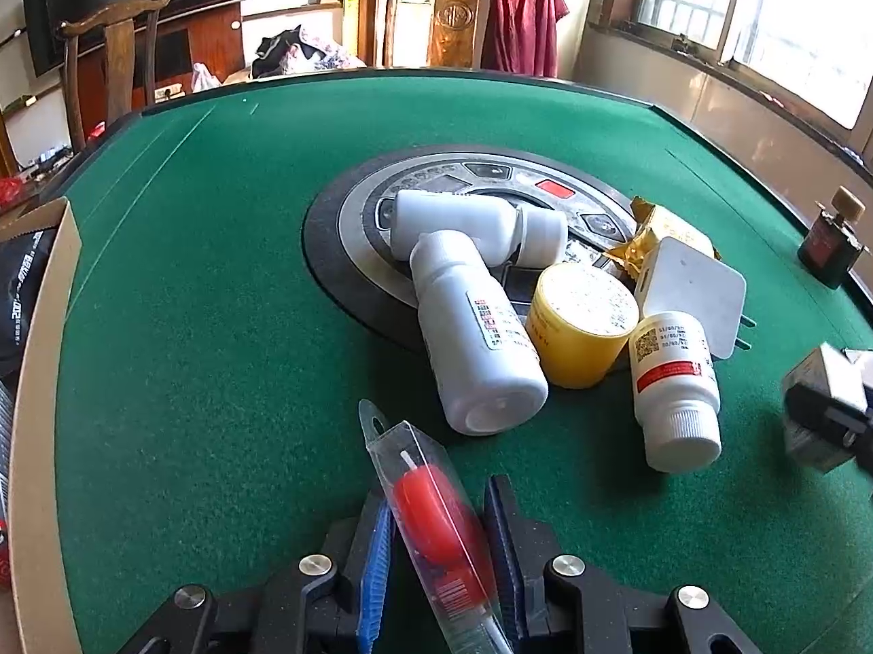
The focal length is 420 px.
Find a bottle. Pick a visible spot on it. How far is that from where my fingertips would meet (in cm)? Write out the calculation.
Where the fingertips would meet: at (437, 499), depth ≈ 13.1 cm
Bottle: at (486, 367), depth ≈ 12.5 cm
Forward = object depth - fingertip depth = 12.5 - 13.1 = -0.6 cm
Right of the fingertips ≈ 1.5 cm
Down from the fingertips ≈ -4.2 cm
Straight-line distance = sqrt(forward^2 + right^2 + down^2) = sqrt((-0.6)^2 + 1.5^2 + (-4.2)^2) = 4.5 cm
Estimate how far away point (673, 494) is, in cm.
13.7
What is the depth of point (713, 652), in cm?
5.3
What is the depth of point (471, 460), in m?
0.140
